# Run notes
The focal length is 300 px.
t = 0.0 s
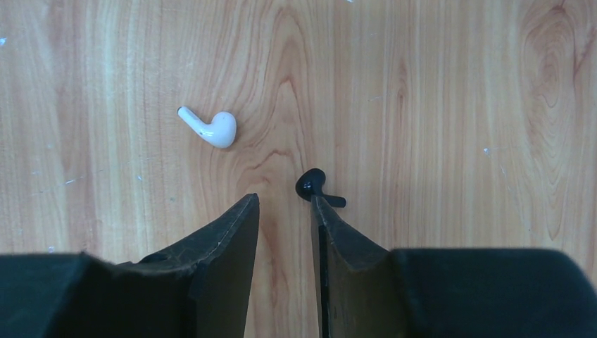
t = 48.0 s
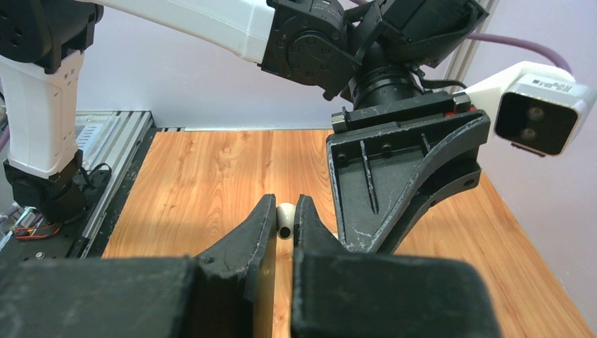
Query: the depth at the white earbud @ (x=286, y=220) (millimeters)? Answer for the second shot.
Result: 107 mm.
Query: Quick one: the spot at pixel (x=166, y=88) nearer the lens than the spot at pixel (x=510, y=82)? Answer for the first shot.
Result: Yes.
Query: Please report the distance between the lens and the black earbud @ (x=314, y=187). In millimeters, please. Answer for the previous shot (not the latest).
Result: 164 mm.
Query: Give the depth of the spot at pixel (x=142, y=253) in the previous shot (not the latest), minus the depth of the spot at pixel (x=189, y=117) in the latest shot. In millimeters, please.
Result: -606 mm.
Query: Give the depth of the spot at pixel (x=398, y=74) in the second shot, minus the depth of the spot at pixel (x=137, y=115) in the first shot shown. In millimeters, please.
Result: 84 mm.
